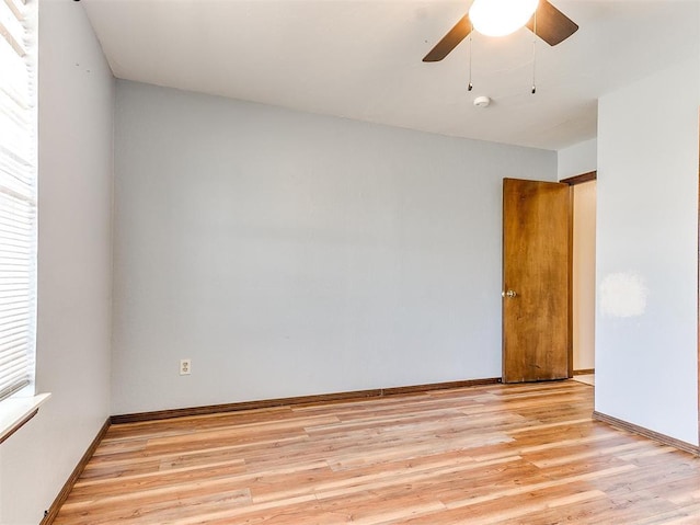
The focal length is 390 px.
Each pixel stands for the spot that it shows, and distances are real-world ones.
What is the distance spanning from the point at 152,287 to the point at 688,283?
349 centimetres

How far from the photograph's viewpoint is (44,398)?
1469mm

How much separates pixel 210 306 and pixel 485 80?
253cm

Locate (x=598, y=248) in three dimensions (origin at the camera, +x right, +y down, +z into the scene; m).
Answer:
(1.88, -0.11, 2.99)

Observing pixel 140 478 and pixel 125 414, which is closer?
pixel 140 478

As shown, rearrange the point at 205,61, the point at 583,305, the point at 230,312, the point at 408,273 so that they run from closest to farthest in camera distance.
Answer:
the point at 205,61 → the point at 230,312 → the point at 408,273 → the point at 583,305

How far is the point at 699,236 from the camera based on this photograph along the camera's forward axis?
92.5 inches

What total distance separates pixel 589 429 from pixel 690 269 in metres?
1.23

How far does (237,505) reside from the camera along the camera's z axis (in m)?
1.81

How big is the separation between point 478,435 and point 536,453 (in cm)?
37

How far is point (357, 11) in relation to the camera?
198 centimetres

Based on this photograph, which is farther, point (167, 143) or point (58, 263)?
point (167, 143)

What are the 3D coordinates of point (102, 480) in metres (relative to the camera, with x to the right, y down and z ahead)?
(-1.26, 1.11, 2.01)

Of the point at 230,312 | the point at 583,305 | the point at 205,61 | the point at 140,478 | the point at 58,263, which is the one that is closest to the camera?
the point at 58,263

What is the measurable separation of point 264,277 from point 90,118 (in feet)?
4.94

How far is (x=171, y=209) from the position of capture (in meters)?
2.87

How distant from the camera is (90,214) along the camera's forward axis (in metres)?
2.20

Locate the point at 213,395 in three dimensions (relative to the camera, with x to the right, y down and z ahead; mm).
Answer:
(-1028, 995, 2969)

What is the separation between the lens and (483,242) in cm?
388

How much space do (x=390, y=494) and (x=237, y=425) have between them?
4.23 feet

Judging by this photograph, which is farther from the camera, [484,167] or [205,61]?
[484,167]

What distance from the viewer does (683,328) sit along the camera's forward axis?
2.43 m

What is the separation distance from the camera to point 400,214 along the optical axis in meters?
3.57
